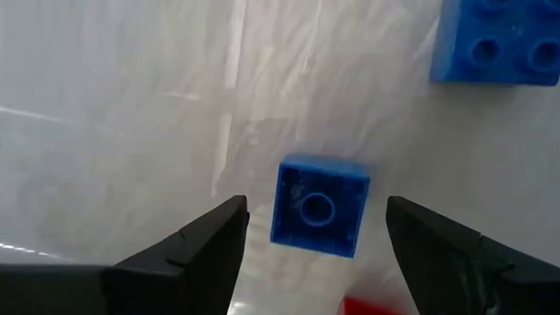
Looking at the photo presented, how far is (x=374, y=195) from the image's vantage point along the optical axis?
122 millimetres

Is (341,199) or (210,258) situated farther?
(341,199)

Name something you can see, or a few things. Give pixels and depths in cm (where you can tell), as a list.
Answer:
- bigger blue block (503, 37): 8.6 cm
- small blue one-stud block (318, 206): 10.9 cm
- red block (375, 309)

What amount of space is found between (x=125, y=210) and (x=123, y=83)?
61 mm

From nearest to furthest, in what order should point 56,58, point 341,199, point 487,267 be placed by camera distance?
point 487,267
point 341,199
point 56,58

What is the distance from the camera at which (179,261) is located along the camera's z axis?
6.2 centimetres

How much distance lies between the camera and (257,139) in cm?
12.5

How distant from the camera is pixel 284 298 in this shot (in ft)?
0.460

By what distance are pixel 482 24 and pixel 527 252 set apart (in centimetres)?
9.3

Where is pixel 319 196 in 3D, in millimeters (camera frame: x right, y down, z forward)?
(14, 14, 105)

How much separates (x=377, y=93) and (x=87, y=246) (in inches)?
6.32

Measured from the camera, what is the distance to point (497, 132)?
10.9cm

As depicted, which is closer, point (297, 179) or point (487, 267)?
point (487, 267)

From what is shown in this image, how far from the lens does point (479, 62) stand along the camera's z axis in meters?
0.090

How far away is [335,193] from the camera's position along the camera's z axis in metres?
0.105

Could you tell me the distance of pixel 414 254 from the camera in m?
0.083

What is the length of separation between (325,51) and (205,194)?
3.17 inches

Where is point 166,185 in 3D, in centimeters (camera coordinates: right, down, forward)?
(-5.3, 1.3, 13.7)
